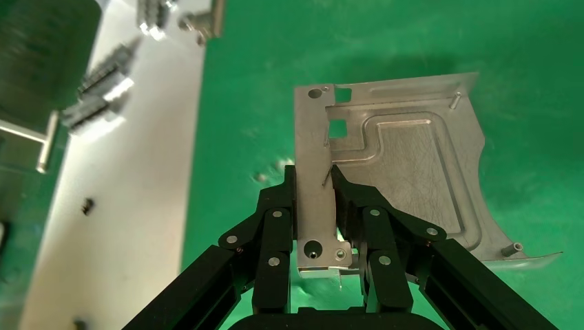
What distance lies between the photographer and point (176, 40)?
55.9 centimetres

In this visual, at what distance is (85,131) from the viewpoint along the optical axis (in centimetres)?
59.7

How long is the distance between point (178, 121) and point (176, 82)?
0.082 meters

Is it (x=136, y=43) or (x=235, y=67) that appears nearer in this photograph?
(x=235, y=67)

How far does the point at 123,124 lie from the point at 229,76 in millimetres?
351

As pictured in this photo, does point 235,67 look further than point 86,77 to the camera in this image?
No

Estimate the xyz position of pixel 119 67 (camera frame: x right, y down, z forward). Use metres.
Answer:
(-0.345, -0.202, 0.593)

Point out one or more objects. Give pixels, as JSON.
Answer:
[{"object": "plate", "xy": [407, 171]}, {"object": "flange", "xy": [315, 199]}]

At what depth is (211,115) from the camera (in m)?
0.297

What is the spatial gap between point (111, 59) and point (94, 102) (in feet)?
0.315

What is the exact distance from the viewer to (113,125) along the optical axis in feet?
1.847

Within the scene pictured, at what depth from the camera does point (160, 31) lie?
58.7cm

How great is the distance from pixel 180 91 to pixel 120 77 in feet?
0.579

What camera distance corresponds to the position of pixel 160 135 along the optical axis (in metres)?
0.499

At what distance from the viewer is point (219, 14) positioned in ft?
1.065

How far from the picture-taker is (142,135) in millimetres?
517

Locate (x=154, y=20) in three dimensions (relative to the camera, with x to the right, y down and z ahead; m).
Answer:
(-0.271, -0.291, 0.583)
